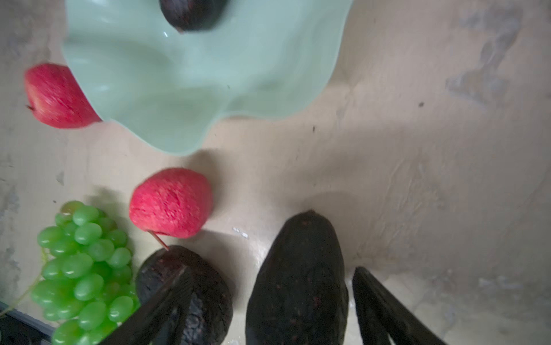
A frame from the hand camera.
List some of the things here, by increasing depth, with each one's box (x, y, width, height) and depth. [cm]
- red apple: [129, 168, 84, 70]; 13.2 cm
- light green bowl: [63, 0, 290, 155]; 15.6 cm
- green grape bunch: [31, 200, 108, 145]; 16.1 cm
- red apple: [25, 63, 76, 66]; 17.4 cm

